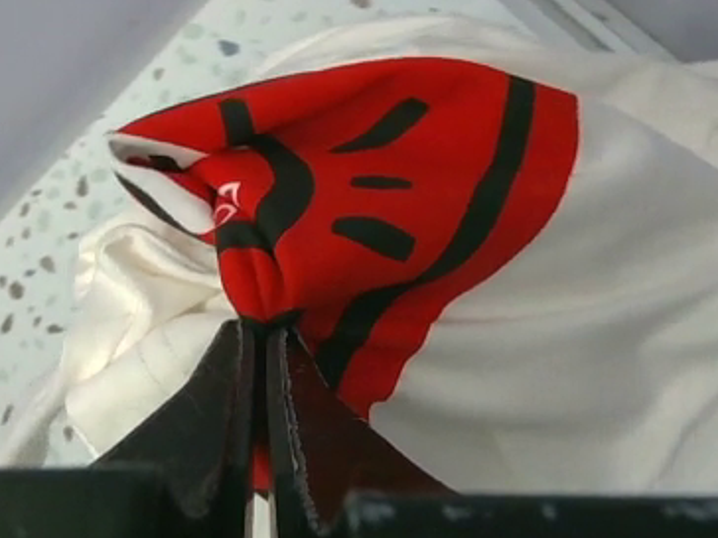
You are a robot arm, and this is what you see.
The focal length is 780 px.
Distance of the surface at [119, 99] from the lens? Use centimetres. Number only.
Answer:
65.7
Distance of the surface at [241, 123] from the lens? Use centimetres. Number only.
Answer:
14.5
Distance of the surface at [277, 282] from the lens? Use centimetres. Number only.
Answer:
13.9
